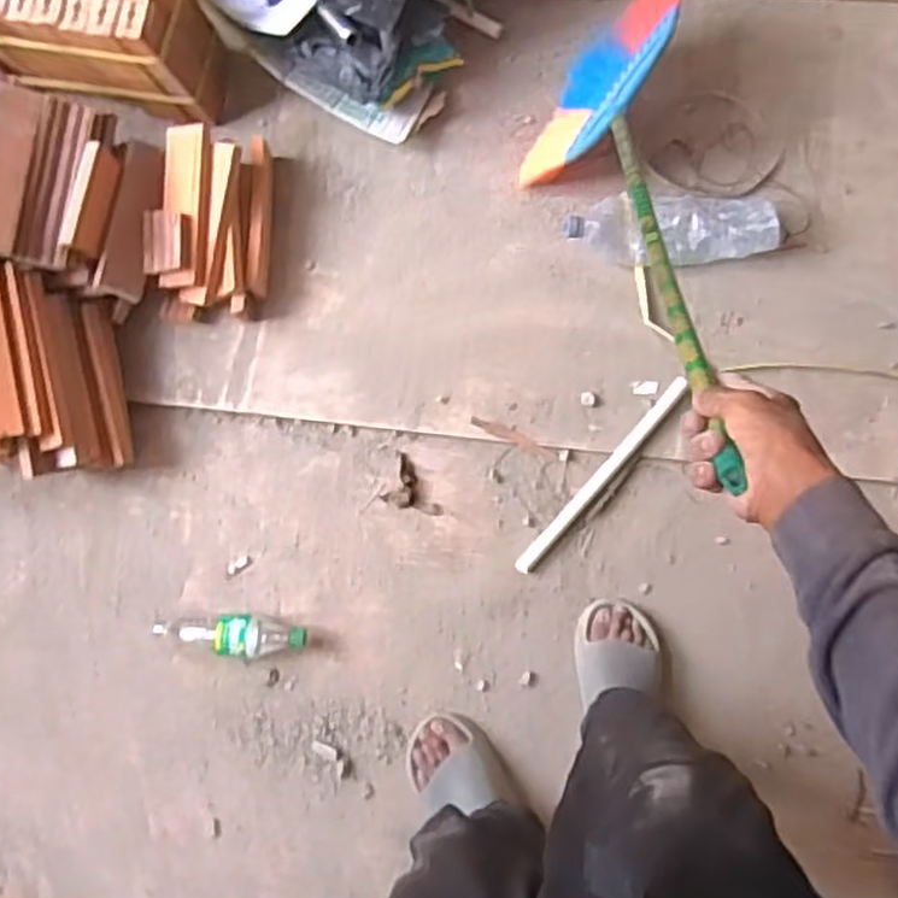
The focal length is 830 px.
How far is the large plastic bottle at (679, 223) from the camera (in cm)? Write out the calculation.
Edge pixels: (564, 231), (787, 231)
Actual span ≈ 33.1 cm
Span in pixels = 787 − 564 = 223 px
Distance from the camera = focal length × actual span ÷ span in pixels = 830 × 33.1 ÷ 223 = 123.2 cm
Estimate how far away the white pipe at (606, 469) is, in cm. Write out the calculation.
Edge pixels: (686, 383), (520, 574)
Actual span ≈ 37.0 cm
Span in pixels = √((686 − 520)² + (574 − 383)²) = 253 px
Distance from the camera = focal length × actual span ÷ span in pixels = 830 × 37.0 ÷ 253 = 121.4 cm
